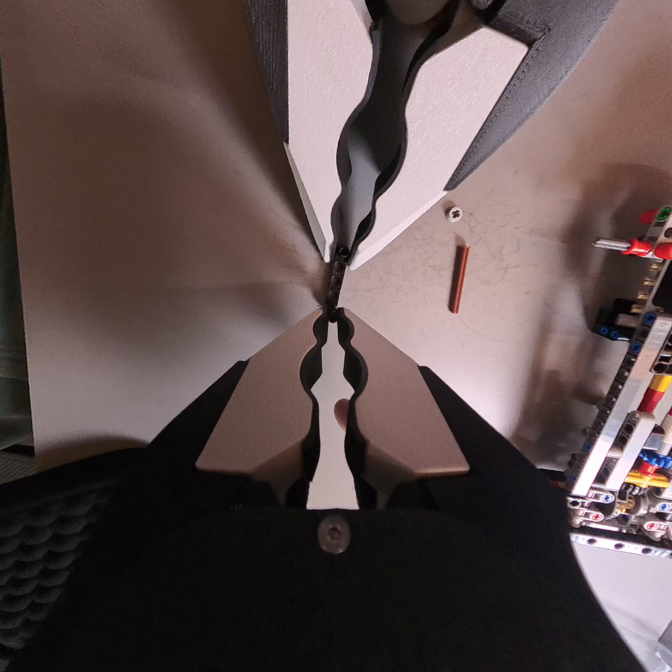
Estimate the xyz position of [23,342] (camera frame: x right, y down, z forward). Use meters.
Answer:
(-0.201, 0.004, 0.182)

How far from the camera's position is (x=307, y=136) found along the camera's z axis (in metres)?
0.10

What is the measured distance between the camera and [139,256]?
0.15 metres

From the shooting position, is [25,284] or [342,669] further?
[25,284]

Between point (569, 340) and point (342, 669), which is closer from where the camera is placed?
point (342, 669)

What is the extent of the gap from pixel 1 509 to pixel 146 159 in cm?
22.0

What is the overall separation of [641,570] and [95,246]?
49.8cm

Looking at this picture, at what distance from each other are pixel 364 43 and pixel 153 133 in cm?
11.7

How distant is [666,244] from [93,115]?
27.6 cm

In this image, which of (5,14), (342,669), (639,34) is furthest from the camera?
(639,34)

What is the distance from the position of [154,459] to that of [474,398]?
0.19m

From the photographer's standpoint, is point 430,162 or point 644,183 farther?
point 644,183

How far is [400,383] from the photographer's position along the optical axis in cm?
8.7

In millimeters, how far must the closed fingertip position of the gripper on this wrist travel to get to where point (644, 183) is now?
195

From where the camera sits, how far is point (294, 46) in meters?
0.08

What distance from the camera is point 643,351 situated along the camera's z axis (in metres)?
0.14

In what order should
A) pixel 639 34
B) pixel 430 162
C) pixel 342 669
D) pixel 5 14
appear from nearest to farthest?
pixel 342 669
pixel 430 162
pixel 5 14
pixel 639 34

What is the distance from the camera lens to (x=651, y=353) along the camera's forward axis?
0.469 feet

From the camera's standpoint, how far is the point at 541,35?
0.07 metres

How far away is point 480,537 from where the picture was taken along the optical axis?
49 millimetres

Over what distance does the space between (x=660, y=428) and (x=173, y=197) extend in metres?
0.29

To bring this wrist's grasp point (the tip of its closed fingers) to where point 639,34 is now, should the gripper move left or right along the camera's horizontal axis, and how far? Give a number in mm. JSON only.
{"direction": "right", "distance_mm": 155}

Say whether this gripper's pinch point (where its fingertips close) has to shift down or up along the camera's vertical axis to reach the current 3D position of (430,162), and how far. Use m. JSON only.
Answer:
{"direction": "up", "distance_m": 0.046}

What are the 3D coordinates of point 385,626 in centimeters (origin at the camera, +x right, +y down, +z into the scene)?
(0.7, 4.1, 4.0)

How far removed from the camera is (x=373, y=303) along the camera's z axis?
0.17 m

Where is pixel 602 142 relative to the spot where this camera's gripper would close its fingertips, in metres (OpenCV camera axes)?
(0.148, -0.093, 0.004)

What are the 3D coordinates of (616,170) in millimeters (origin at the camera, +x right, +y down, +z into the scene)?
(160, -94, 161)
